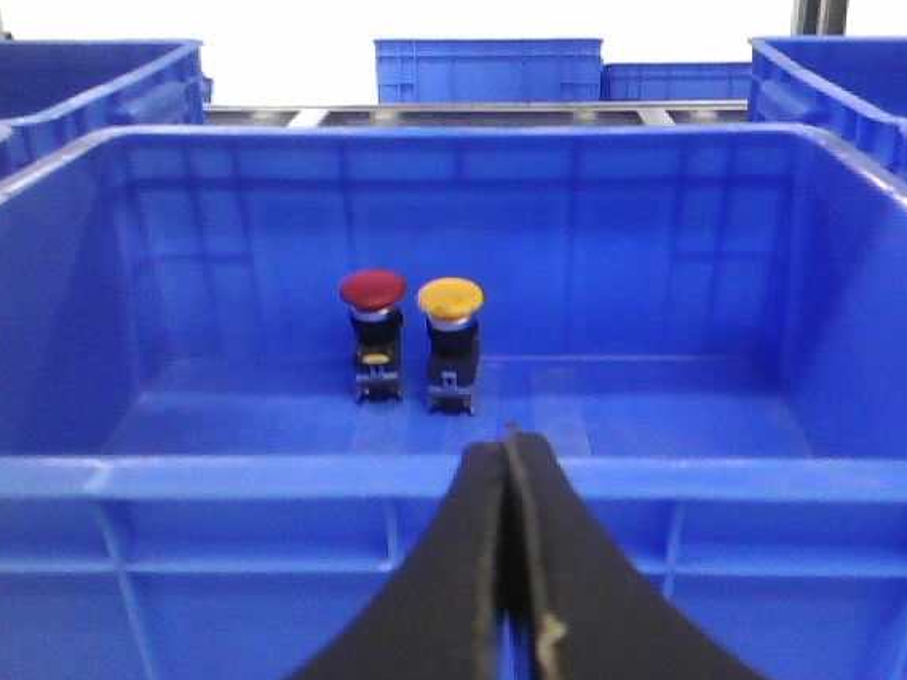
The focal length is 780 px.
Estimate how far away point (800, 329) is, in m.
0.44
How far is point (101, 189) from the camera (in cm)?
43.0
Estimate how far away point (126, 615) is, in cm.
19.9
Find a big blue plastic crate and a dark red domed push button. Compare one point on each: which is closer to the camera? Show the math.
Big blue plastic crate: at (369, 479), depth ≈ 17.9 cm
Dark red domed push button: at (371, 291), depth ≈ 43.9 cm
Depths: 17.9 < 43.9
Closer to the camera: big blue plastic crate
